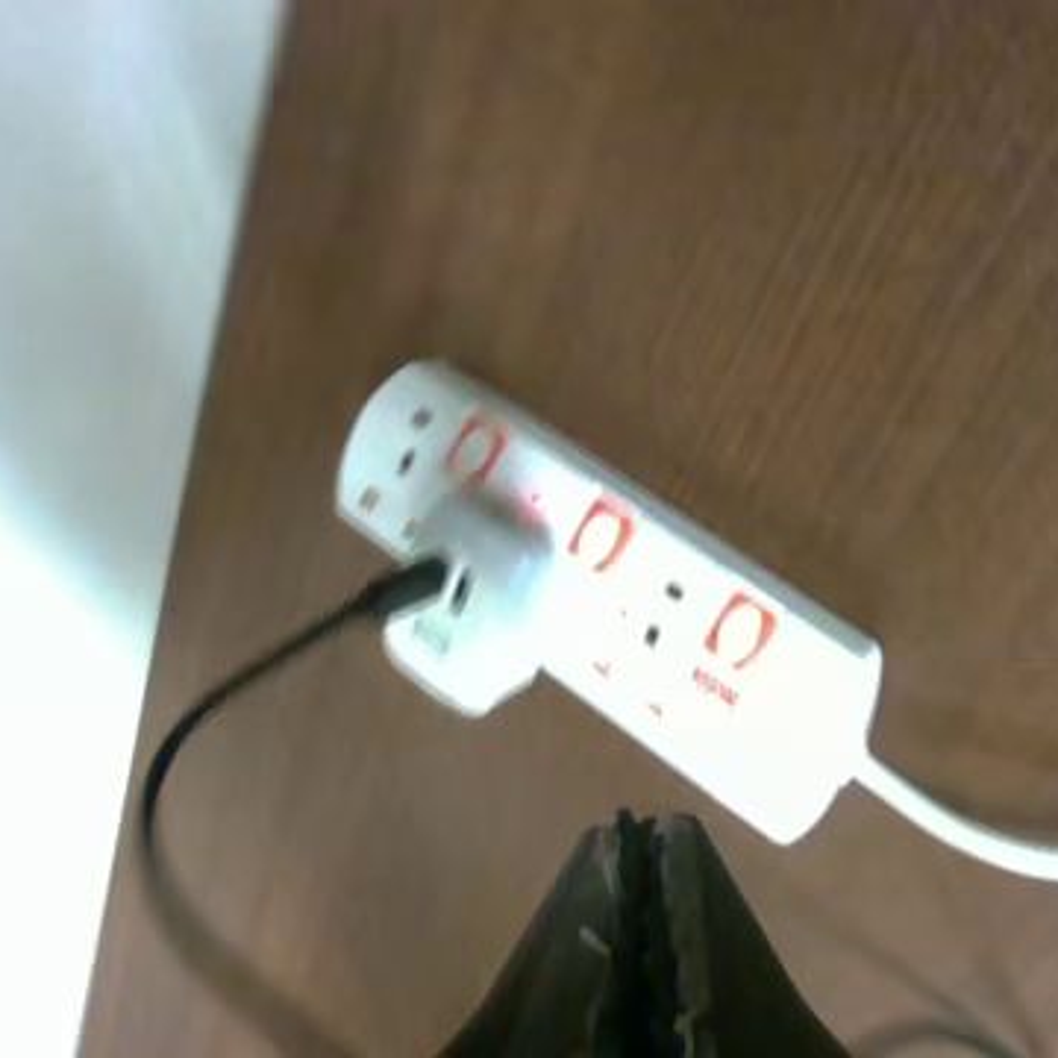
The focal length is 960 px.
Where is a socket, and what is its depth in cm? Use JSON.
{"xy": [680, 636], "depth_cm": 29.7}
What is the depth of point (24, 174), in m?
0.311
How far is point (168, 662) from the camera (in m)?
0.480
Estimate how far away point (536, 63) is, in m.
0.305
